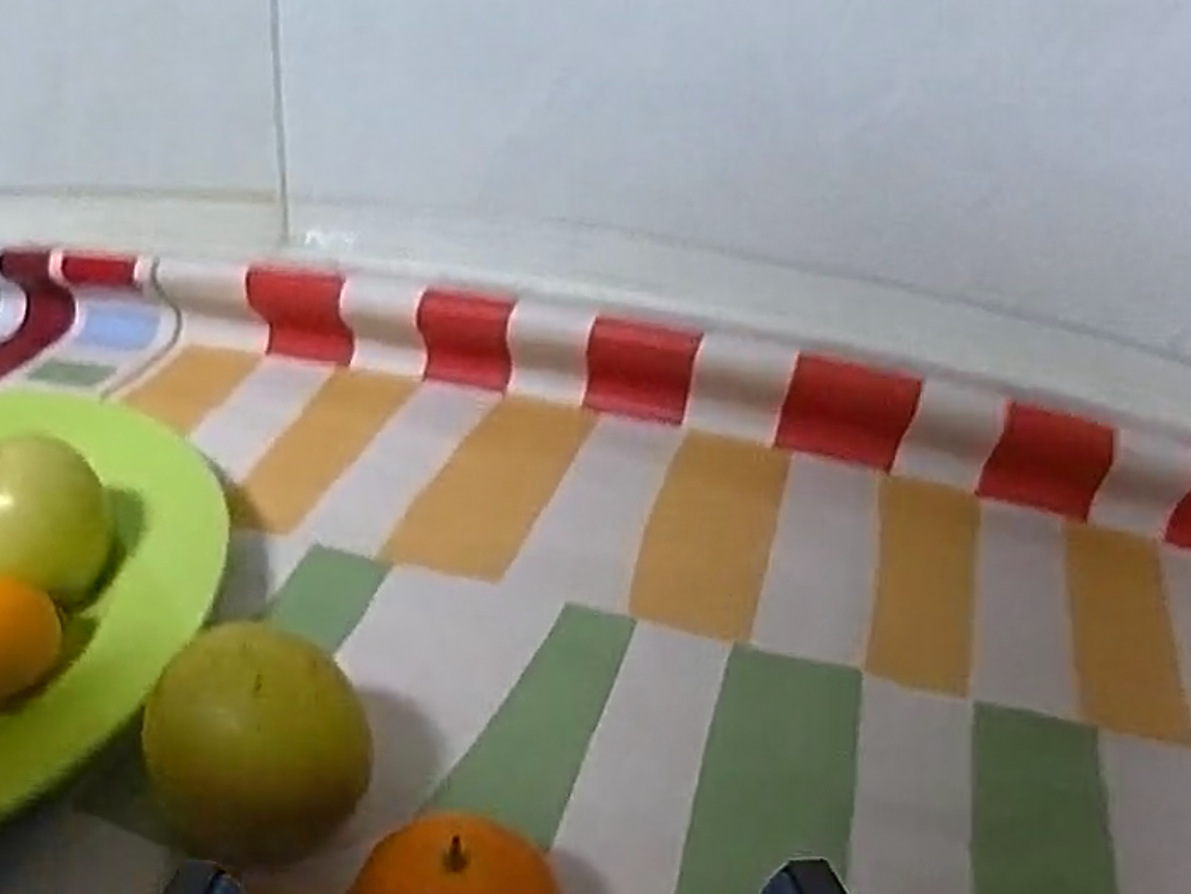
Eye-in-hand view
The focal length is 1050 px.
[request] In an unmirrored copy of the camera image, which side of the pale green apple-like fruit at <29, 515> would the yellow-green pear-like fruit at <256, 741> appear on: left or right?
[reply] right
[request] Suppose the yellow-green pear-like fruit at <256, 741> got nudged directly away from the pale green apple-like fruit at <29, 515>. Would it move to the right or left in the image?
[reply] right
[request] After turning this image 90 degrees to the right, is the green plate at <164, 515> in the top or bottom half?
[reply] top
